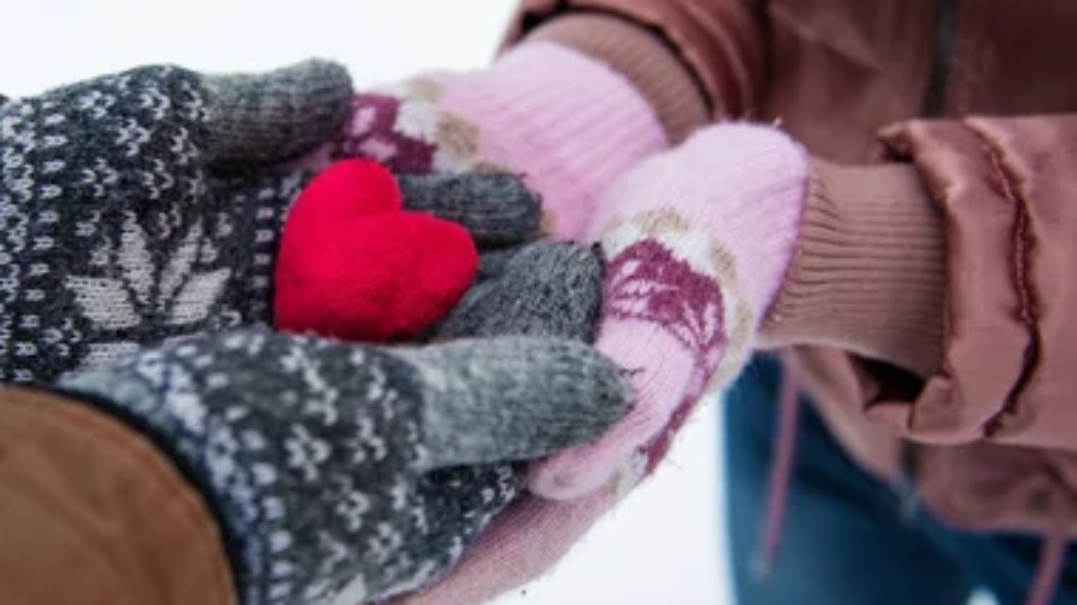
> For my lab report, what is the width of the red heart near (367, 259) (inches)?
2.4
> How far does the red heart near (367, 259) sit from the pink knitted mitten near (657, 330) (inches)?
3.6
